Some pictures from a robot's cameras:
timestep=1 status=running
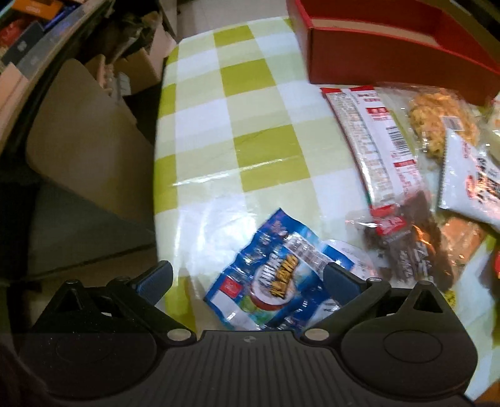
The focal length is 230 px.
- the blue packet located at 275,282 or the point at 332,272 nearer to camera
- the point at 332,272
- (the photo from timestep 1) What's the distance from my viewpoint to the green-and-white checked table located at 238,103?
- 0.206 m
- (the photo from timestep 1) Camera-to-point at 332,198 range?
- 0.165 m
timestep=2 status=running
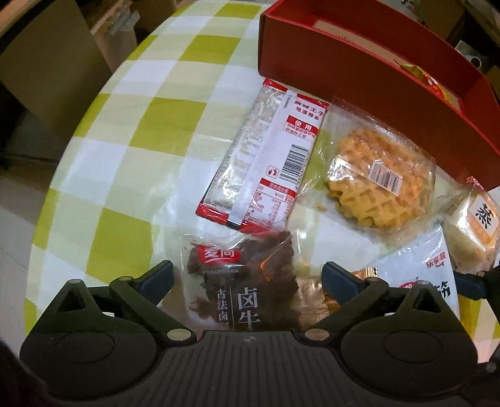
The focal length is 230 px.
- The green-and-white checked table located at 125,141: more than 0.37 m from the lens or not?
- no
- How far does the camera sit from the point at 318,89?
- 0.182 m
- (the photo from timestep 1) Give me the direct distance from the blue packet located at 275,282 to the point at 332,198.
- 0.073 m
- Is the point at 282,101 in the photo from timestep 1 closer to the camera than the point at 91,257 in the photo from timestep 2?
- no
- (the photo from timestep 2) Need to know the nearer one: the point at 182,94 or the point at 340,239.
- the point at 340,239
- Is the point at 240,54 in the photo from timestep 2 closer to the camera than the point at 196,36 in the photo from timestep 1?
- yes
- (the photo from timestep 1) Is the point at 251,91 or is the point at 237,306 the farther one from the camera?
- the point at 251,91
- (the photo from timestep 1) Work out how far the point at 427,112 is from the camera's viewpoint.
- 0.153 m
